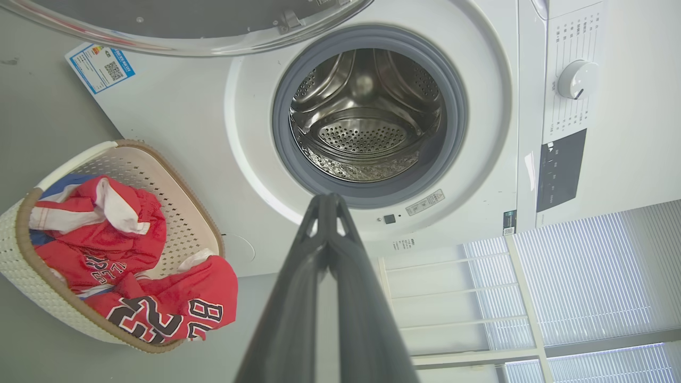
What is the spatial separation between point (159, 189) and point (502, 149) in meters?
0.617

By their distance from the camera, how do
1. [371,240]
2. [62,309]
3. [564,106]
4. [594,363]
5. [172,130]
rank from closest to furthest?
[62,309] < [564,106] < [172,130] < [371,240] < [594,363]

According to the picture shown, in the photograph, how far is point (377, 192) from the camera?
56.0 cm

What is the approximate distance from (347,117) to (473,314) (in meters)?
1.726

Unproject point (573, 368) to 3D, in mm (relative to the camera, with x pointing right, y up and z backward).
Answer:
(1487, -1163, -1536)

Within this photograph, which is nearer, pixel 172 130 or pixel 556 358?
pixel 172 130

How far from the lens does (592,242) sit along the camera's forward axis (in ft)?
5.372

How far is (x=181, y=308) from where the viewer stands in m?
0.375

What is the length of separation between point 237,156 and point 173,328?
29.6cm

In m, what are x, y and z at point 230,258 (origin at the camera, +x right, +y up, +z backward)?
(-0.280, -0.192, -0.675)

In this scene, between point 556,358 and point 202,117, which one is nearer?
point 202,117

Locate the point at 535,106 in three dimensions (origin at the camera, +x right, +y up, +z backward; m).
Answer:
(0.319, 0.126, -0.411)

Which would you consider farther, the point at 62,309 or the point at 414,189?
the point at 414,189

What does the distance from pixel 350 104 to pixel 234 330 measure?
2.435 ft

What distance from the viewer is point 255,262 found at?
677 mm

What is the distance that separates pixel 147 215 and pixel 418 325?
1993mm

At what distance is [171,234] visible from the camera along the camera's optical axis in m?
0.522

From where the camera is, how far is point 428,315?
1.898 meters

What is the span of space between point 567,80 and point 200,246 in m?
0.708

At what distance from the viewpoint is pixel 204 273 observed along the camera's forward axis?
43.4 cm

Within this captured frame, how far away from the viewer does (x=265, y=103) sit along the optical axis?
460mm

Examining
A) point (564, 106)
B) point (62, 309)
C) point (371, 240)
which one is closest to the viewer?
point (62, 309)

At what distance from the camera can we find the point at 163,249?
0.531 metres
